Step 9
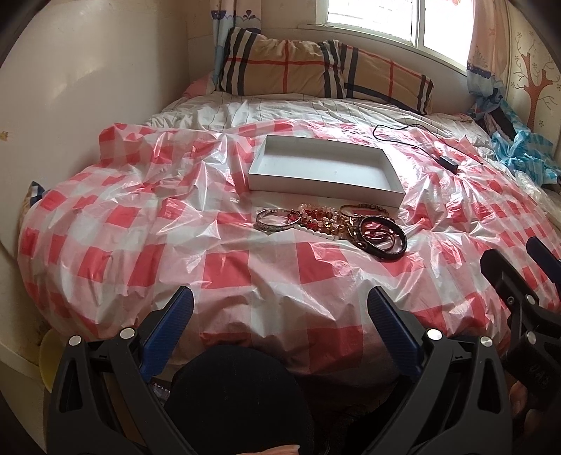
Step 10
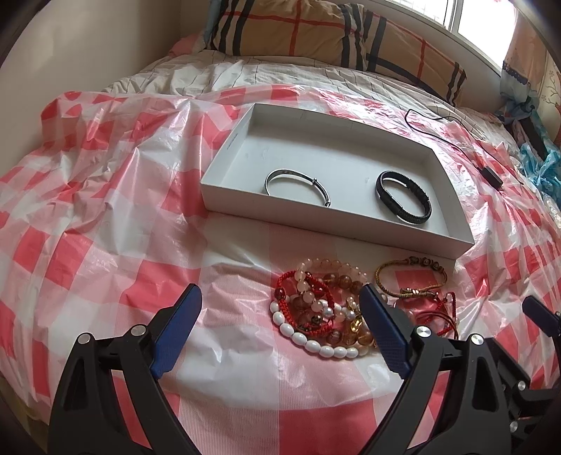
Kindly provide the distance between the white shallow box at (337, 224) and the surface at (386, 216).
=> Measured in 3D, the distance from the white shallow box at (337, 224) to the surface at (386, 216) is 0.077 meters.
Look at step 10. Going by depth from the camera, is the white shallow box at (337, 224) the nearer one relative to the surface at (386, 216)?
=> yes
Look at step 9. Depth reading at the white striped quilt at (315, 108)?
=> The distance from the camera to the white striped quilt at (315, 108) is 0.828 meters.
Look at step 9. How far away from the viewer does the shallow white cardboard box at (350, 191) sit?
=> The distance between the lens and the shallow white cardboard box at (350, 191) is 0.359 meters.
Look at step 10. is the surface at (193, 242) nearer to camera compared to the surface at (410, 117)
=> yes
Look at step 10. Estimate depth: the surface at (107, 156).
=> The surface at (107, 156) is at a depth of 0.222 meters.
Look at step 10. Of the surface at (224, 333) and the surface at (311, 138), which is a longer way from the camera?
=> For the surface at (224, 333) versus the surface at (311, 138), the deeper object is the surface at (311, 138).
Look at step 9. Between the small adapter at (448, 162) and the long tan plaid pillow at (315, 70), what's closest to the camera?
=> Of the small adapter at (448, 162) and the long tan plaid pillow at (315, 70), the shallower in depth is the small adapter.
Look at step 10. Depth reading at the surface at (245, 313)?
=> The z-distance from the camera to the surface at (245, 313) is 0.131 meters.
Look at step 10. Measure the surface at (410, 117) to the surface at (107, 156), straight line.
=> The distance from the surface at (410, 117) to the surface at (107, 156) is 0.667 meters.
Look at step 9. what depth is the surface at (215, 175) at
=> The surface at (215, 175) sits 0.398 meters from the camera.
